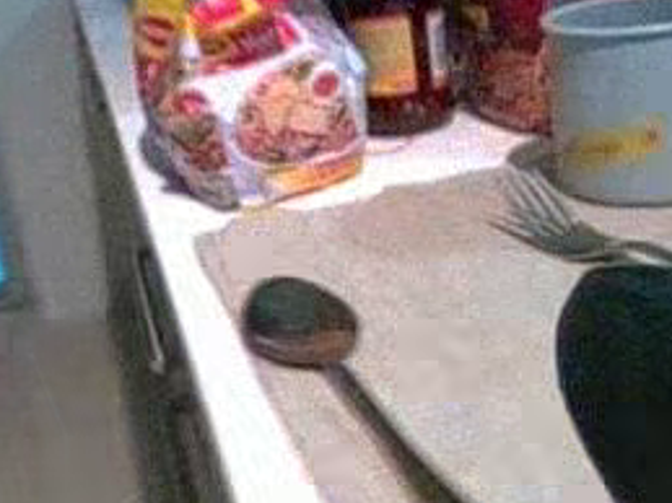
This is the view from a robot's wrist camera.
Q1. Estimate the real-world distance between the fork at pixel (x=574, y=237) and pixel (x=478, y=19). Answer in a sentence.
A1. In the real scene, the fork at pixel (x=574, y=237) and pixel (x=478, y=19) are separated by 187 mm, point to point.

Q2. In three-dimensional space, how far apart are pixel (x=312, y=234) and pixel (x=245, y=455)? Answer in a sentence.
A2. Measured point to point, pixel (x=312, y=234) and pixel (x=245, y=455) are 177 mm apart.

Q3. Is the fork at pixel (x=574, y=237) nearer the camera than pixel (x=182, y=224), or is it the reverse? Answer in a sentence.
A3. Weighing the fork at pixel (x=574, y=237) against pixel (x=182, y=224) for camera distance, the nearer is the fork at pixel (x=574, y=237).

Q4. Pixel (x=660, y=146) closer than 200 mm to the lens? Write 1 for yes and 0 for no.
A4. 0

